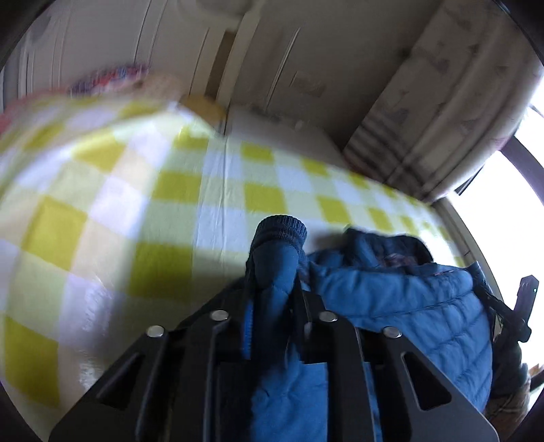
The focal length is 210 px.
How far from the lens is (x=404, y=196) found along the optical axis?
0.501 metres

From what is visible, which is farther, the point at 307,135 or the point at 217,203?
the point at 307,135

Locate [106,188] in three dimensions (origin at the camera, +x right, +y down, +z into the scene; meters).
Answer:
(-0.161, -0.036, 0.153)

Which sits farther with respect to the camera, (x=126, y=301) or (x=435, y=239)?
(x=435, y=239)

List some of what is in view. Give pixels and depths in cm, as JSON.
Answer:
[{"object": "white nightstand", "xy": [282, 136], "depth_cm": 79.4}]

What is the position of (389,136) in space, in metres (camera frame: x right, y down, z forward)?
(0.528, -0.408, 0.790)

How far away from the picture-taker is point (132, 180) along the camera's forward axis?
183 mm

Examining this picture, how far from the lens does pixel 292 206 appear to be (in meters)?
0.273

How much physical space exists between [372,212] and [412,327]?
0.773ft

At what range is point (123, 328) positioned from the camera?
0.112 meters

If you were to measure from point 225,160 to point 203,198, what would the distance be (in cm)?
8.6

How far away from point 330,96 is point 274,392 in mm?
1196

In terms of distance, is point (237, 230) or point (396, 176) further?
point (396, 176)

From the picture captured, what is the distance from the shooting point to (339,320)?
0.244 ft

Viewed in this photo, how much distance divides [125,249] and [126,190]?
64 millimetres

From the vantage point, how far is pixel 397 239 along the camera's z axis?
28.9 cm

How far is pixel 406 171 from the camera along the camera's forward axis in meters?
0.718

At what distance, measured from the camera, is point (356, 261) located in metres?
0.212
